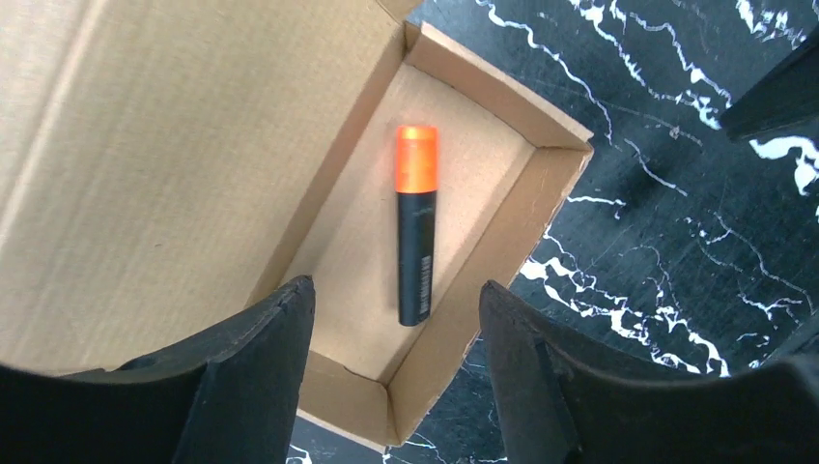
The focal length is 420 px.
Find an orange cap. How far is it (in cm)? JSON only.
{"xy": [416, 157], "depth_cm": 20.2}
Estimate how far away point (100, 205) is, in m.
0.127
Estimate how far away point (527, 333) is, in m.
0.096
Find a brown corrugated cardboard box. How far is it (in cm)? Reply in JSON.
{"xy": [203, 116], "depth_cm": 13.3}
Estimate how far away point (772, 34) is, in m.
0.230
